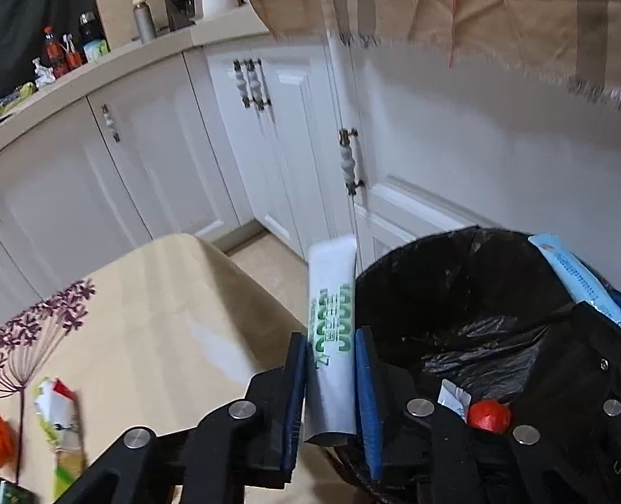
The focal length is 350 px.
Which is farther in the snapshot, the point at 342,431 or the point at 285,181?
the point at 285,181

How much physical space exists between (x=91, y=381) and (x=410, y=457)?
0.195 m

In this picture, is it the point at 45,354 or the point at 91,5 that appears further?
the point at 91,5

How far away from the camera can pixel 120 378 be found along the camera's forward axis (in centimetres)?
17.2

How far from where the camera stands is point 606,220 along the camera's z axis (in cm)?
23.8

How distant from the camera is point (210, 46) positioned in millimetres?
771

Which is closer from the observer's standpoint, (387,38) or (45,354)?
(45,354)

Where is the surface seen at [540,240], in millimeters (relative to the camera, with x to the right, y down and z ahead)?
(121, -6, 155)

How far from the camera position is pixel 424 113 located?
375 millimetres

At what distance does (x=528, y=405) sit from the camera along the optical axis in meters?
0.259

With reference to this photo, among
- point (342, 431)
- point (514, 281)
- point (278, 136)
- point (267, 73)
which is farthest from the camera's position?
point (278, 136)

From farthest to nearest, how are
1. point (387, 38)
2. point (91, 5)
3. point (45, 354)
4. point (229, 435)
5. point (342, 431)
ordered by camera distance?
point (91, 5) > point (387, 38) > point (45, 354) > point (342, 431) > point (229, 435)

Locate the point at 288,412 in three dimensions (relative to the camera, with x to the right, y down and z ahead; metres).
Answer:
(-0.006, 0.040, 0.081)

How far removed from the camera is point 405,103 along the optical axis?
15.43 inches

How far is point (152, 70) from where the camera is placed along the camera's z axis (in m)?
0.782

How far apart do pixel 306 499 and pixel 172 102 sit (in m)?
0.992

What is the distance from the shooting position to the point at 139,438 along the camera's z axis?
6.5 centimetres

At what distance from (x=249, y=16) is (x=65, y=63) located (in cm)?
108.1

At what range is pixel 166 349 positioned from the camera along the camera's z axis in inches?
7.17

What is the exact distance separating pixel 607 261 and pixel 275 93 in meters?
0.621

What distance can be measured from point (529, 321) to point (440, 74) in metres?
0.280

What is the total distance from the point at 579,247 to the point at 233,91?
807mm

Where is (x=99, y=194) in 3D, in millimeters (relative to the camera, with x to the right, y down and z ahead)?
(-607, -166, 858)
